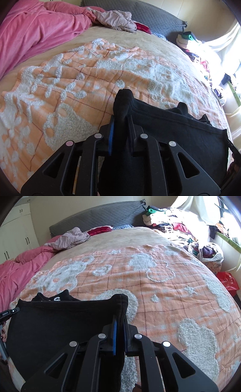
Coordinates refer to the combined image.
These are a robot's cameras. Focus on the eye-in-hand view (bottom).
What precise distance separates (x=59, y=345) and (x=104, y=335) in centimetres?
10.2

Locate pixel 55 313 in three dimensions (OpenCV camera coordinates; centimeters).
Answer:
(-14.0, 4.0, 16.2)

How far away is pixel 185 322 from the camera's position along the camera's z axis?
0.123 m

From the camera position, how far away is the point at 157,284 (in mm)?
197

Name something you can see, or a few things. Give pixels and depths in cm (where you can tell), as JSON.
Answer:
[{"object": "red bag", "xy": [228, 283]}, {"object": "black garment", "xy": [60, 324], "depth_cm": 14.1}, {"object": "grey headboard", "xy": [97, 217], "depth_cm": 128.6}, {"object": "orange blanket", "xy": [165, 293], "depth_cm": 17.5}, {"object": "red cloth", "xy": [100, 229], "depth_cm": 120.7}, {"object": "full basket", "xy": [206, 251]}]

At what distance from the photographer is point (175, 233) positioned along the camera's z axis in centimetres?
93.6

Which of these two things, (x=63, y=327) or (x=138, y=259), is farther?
(x=138, y=259)

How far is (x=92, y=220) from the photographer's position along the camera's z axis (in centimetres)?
132.0

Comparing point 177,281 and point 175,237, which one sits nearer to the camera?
point 177,281

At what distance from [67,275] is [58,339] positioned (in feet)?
0.866

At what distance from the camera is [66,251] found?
30.05 inches

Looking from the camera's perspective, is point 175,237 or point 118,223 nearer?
point 175,237

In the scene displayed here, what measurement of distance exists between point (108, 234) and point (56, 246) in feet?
2.041

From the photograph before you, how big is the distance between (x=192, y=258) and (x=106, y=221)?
173.9 cm

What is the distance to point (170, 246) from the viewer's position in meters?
0.377

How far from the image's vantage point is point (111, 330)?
0.272 ft

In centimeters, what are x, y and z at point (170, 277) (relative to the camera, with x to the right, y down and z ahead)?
(13.1, -4.5, 21.1)

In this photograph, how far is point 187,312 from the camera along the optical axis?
13.5 cm
